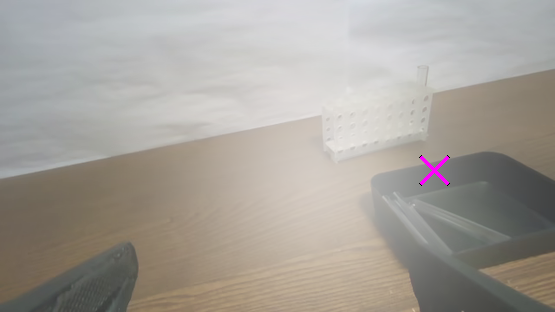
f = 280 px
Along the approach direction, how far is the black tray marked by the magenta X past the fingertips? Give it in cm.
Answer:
26.0
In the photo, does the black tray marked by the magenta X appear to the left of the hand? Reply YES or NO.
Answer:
NO
